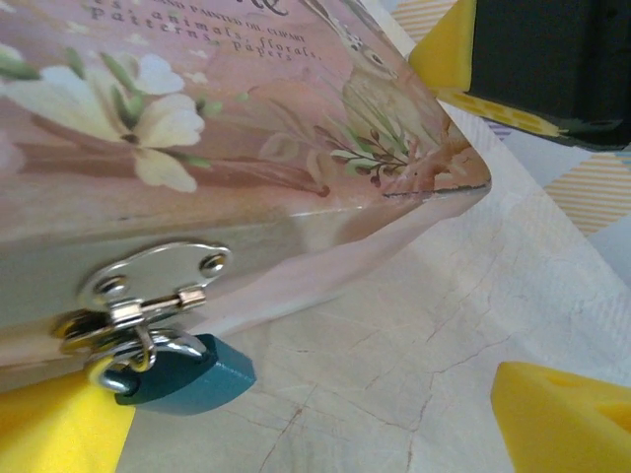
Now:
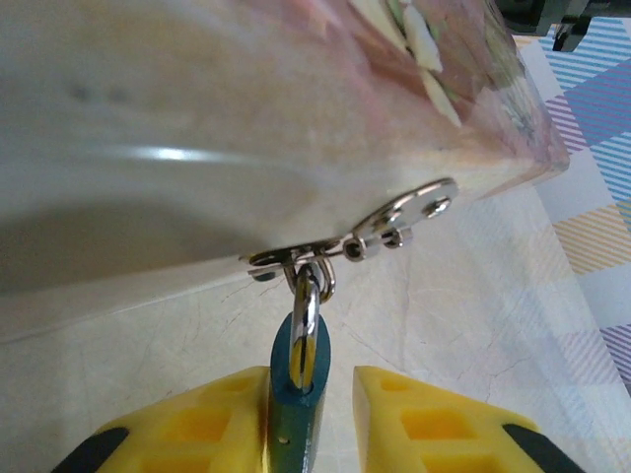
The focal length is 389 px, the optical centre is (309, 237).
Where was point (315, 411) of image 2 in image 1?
moved
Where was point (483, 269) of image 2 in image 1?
[419, 248]
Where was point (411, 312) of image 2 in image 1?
[279, 314]
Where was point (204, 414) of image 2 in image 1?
moved
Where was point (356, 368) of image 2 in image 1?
moved
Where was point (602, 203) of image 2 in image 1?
hidden
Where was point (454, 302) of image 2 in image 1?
[362, 291]
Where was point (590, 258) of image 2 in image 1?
[599, 212]
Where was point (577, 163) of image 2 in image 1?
hidden
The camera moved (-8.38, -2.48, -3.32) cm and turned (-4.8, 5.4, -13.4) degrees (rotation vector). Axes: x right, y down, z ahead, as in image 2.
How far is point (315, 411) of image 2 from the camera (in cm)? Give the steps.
In image 1: it moved, so can't triangulate
Estimated depth ≈ 7.1 cm
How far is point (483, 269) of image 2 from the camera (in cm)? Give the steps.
In image 1: (419, 248)
Lens distortion: small
With the camera's turn undone = (419, 248) rotated by (4.8, -5.4, 13.4) degrees = (379, 236)
Disparity in x = 379 - 483 = -104 px
Pixels from centre = 379 - 309 = 70 px
Depth = (focal length · move right - pixels from centre · move ahead) / disparity = (389 · (-8.38) - 70 · (-3.32)) / (-104) = (-3259.82 - (-232.4)) / (-104) = -3027.42 / (-104) = 29.1 cm
